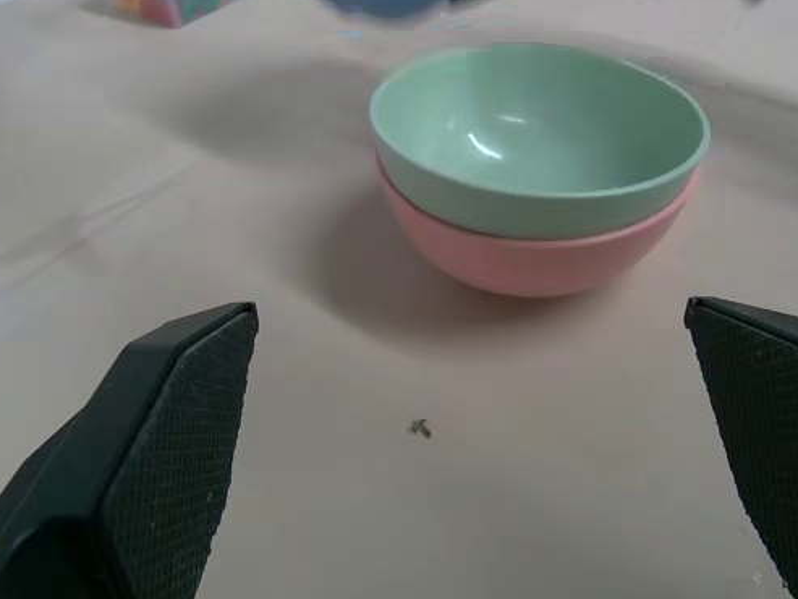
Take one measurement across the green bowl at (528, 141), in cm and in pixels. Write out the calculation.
Physical size ≈ 12.9 cm
Opposite edges: (377, 141), (709, 141)
Size in the image = 709 − 377 = 332 px
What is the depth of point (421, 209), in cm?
25.3
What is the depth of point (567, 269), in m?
0.24
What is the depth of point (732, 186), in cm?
32.9
